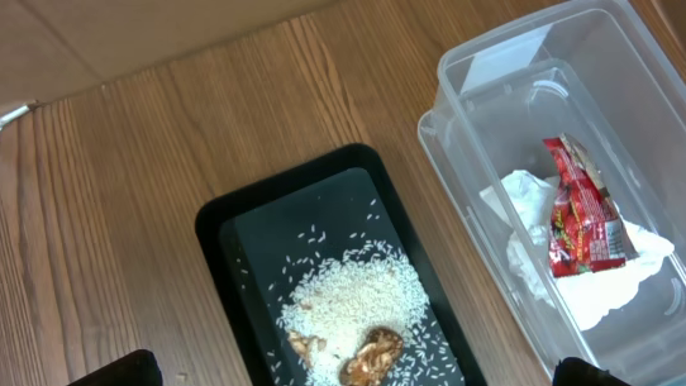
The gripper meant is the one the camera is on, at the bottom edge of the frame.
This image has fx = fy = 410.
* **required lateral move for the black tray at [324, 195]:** Left.
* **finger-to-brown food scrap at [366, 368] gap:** 301 millimeters.
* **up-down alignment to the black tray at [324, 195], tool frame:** Down 82 millimeters.
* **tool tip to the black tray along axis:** 324 millimeters.
